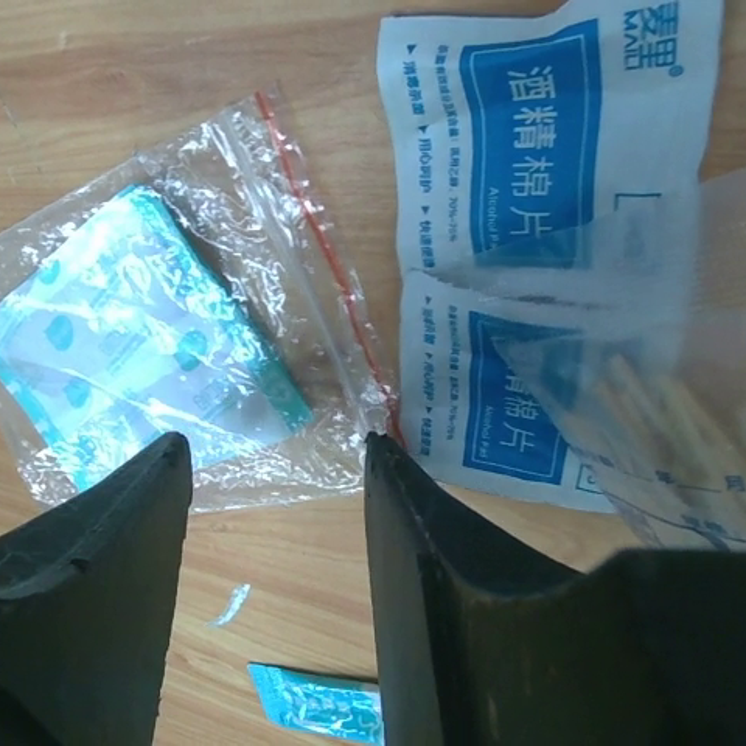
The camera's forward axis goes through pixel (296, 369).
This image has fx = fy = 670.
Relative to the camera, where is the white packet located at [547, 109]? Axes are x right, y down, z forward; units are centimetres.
(3.9, -4.0, 10.3)
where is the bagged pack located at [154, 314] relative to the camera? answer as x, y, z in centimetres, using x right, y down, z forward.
(-3.3, -1.3, 15.7)
